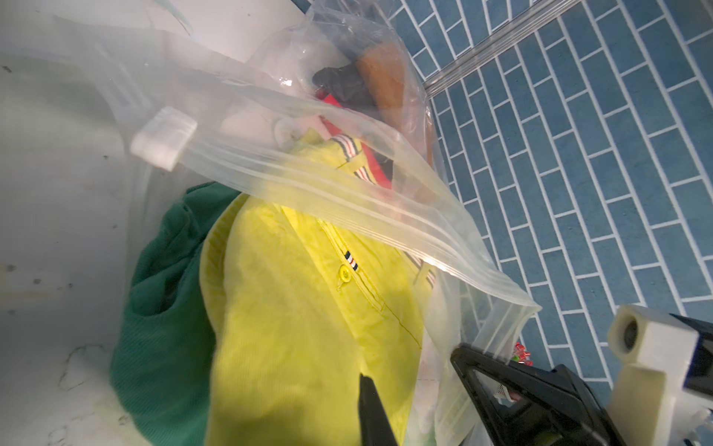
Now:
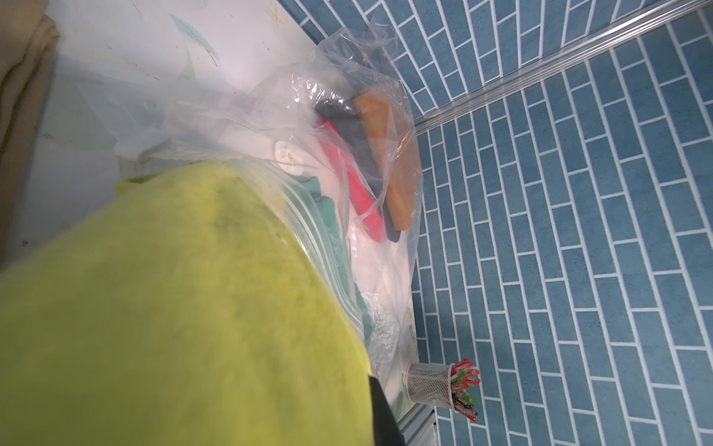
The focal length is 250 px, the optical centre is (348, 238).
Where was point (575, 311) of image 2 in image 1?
[632, 269]
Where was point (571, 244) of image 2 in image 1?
[618, 195]
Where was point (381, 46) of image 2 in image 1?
[375, 3]
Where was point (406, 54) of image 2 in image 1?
[402, 8]
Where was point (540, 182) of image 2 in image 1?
[571, 131]
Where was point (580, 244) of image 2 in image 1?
[630, 194]
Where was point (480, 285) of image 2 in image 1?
[515, 257]
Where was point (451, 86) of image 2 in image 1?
[455, 41]
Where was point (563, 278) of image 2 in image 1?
[613, 234]
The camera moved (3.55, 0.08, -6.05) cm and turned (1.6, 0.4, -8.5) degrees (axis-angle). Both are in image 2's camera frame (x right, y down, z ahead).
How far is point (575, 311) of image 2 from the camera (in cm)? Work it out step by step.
Same point in image 1: (632, 269)
Lens distortion: small
Corrected for the turn = (632, 269) rotated by (-1.6, -0.4, 8.5) degrees = (622, 317)
Disparity in x = 622 - 575 = 47 px
Pixels from centre = 622 - 348 = 274 px
Depth = (focal length * move right - pixels from centre * move ahead) / disparity = (250 * 3.55 - 274 * (-6.05)) / 47 = (887.5 - (-1657.7)) / 47 = 2545.2 / 47 = 54.2 cm
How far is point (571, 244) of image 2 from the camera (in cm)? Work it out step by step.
Same point in image 1: (618, 195)
Lens distortion: small
Corrected for the turn = (618, 195) rotated by (-1.6, -0.4, 8.5) degrees = (617, 242)
Disparity in x = 617 - 571 = 46 px
Pixels from centre = 617 - 348 = 269 px
Depth = (focal length * move right - pixels from centre * move ahead) / disparity = (250 * 3.55 - 269 * (-6.05)) / 46 = (887.5 - (-1627.45)) / 46 = 2514.95 / 46 = 54.7 cm
